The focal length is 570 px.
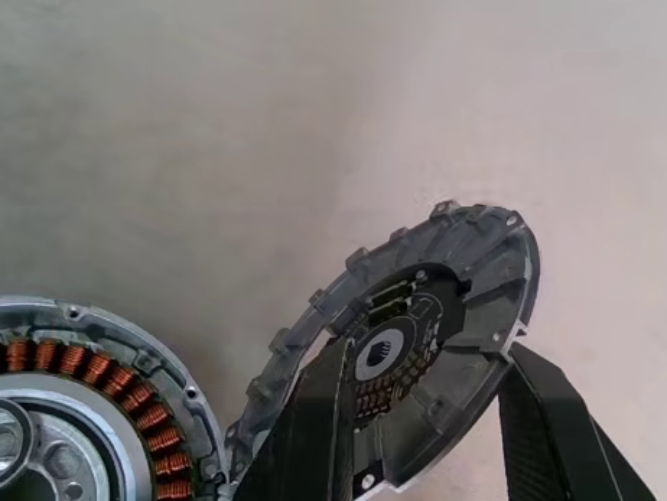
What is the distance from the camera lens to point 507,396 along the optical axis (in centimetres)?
8.6

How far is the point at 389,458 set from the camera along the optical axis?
0.290 ft

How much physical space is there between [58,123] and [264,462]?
16.0cm

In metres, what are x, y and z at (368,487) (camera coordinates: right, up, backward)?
(0.005, -0.037, -0.086)

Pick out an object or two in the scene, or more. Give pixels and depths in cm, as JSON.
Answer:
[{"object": "lid", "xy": [471, 256], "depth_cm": 10.9}]

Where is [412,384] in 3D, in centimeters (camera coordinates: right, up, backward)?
(1.4, -2.4, -10.0)

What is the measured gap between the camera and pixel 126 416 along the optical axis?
13.4cm

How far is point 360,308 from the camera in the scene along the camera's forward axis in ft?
0.412

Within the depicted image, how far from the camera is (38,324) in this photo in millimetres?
138

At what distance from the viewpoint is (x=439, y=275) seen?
0.116 meters

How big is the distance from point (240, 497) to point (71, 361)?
8.4cm

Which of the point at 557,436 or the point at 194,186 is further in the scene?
the point at 194,186

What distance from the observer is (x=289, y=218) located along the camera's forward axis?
20.2cm

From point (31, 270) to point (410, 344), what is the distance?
0.392 feet

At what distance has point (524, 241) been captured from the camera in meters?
0.100

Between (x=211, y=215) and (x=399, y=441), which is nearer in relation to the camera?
(x=399, y=441)

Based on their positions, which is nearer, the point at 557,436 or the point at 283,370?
the point at 557,436
